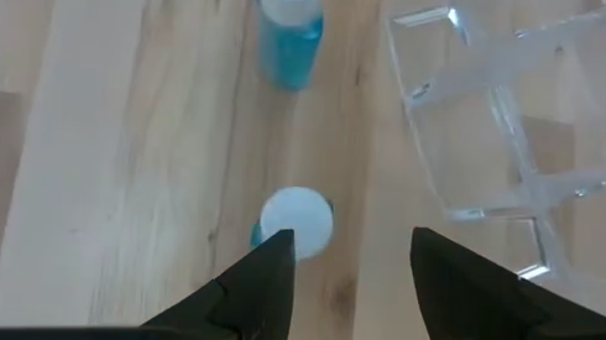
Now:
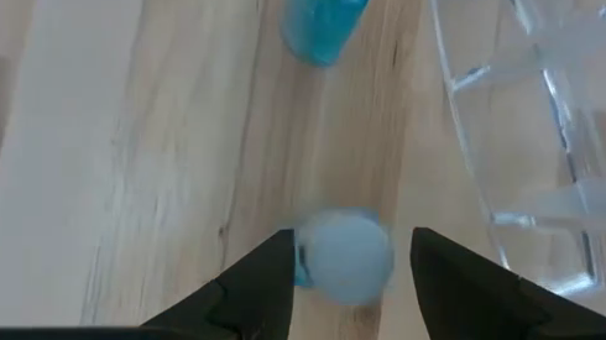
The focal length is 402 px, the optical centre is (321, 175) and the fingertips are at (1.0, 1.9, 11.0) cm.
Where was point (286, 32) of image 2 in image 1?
[261, 64]
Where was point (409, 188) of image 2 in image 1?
[377, 192]
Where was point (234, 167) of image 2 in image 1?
[220, 180]
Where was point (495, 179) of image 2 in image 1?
[454, 182]
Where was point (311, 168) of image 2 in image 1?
[287, 179]
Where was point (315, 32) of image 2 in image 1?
[283, 63]
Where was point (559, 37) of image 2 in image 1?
[501, 56]
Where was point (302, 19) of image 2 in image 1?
[272, 52]
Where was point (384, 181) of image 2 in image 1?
[353, 186]
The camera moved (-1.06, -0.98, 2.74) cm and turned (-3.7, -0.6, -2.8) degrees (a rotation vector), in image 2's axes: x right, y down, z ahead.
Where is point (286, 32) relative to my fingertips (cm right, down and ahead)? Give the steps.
In image 1: (261, 64)
Lens distortion: small
With the camera's turn undone = (261, 64) rotated by (3.7, 0.6, 2.8) degrees = (270, 33)
Shift in x = 270 − 286 = -16 px
Pixels from centre = 270 − 321 = -51 px
Depth = (focal length × move right − pixels from centre × move ahead) / shift = (402 × (-1.06) − (-51) × 2.74) / (-16) = (-426.12 − (-139.74)) / (-16) = -286.38 / (-16) = 17.9 cm
Right of the camera = (x − centre x) × depth / focal length = (286 − 321) × 17.9 / 402 = -1.6 cm
Down from the camera = (y − centre y) × depth / focal length = (32 − 175) × 17.9 / 402 = -6.4 cm
From the fingertips = (right, down, depth) − fingertips = (-1.6, -6.4, 17.9) − (1.0, 1.9, 11.0) = (-2.6, -8.3, 6.9) cm
Between the fingers? no
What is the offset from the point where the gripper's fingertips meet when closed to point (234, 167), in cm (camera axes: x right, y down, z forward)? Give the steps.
In image 1: (220, 180)
Lens distortion: small
With the camera's turn undone = (220, 180) rotated by (3.7, 0.6, 2.8) degrees = (225, 149)
Shift in y = 149 − 167 = -18 px
Pixels from centre = 149 − 175 = -26 px
Depth = (focal length × move down − pixels from centre × move ahead) / shift = (402 × (-0.98) − (-26) × 2.74) / (-18) = (-393.96 − (-71.24)) / (-18) = -322.72 / (-18) = 17.9 cm
Right of the camera = (x − centre x) × depth / focal length = (234 − 321) × 17.9 / 402 = -3.9 cm
Down from the camera = (y − centre y) × depth / focal length = (167 − 175) × 17.9 / 402 = -0.4 cm
From the fingertips = (right, down, depth) − fingertips = (-3.9, -0.4, 17.9) − (1.0, 1.9, 11.0) = (-4.9, -2.3, 6.9) cm
Between the fingers? no
